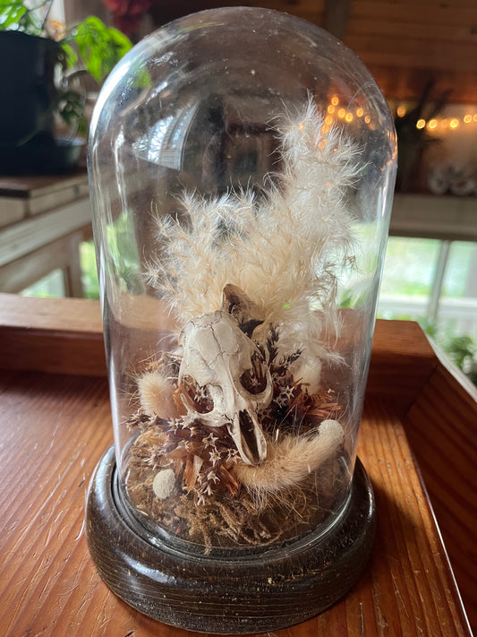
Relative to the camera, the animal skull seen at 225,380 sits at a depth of 24.5 centimetres.
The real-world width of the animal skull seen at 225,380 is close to 3.1 centimetres.
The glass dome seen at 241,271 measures 10.7 centimetres across.
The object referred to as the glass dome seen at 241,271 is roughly 20.8 centimetres long.
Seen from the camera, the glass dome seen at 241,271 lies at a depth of 26.6 centimetres.
